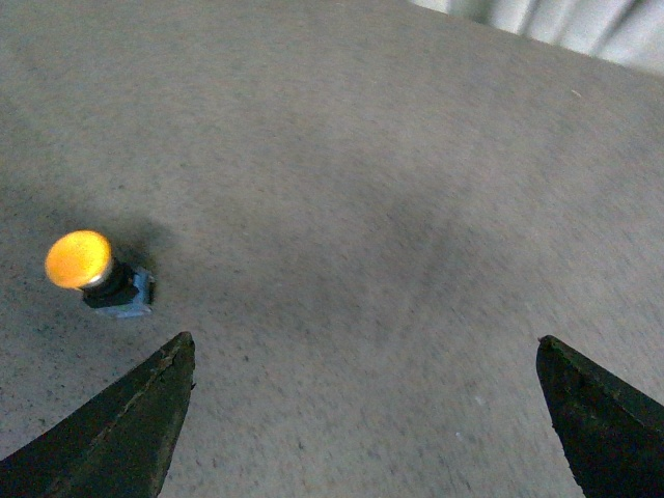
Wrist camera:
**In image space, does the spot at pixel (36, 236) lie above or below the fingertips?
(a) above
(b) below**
(a) above

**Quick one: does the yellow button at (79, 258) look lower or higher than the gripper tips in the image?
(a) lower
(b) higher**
(b) higher

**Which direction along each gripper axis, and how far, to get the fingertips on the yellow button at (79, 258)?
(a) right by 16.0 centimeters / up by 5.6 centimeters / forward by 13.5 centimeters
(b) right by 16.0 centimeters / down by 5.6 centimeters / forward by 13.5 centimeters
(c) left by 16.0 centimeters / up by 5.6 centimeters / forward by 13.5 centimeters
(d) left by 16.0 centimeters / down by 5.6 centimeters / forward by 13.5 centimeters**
(d) left by 16.0 centimeters / down by 5.6 centimeters / forward by 13.5 centimeters

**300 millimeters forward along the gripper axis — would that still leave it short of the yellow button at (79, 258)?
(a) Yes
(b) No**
(b) No

